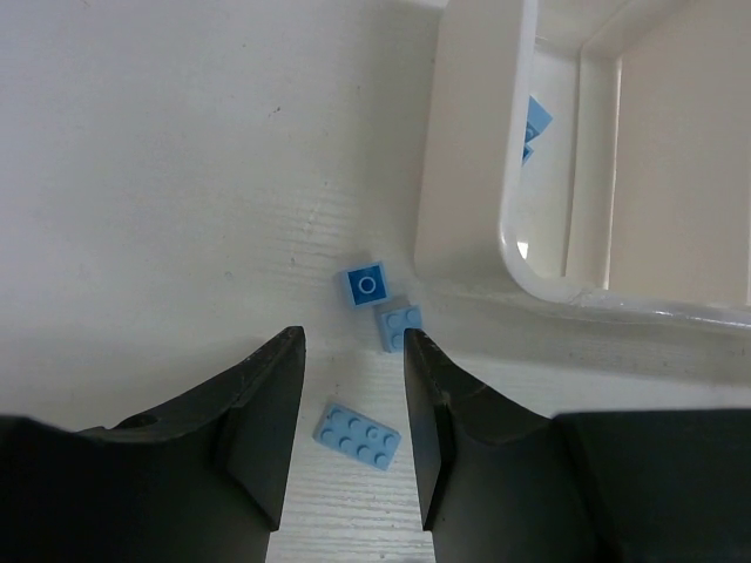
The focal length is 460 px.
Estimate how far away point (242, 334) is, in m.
0.172
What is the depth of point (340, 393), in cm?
18.1
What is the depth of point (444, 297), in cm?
19.5
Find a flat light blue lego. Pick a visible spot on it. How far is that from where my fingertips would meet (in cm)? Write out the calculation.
Where the fingertips would meet: at (360, 338), depth ≈ 14.9 cm
Flat light blue lego: at (357, 438), depth ≈ 18.1 cm
Forward = object depth - fingertip depth = 18.1 - 14.9 = 3.2 cm
Right of the fingertips ≈ -0.2 cm
Down from the fingertips ≈ 4.3 cm
Distance = √(forward² + right² + down²) = √(3.2² + (-0.2)² + 4.3²) = 5.4 cm
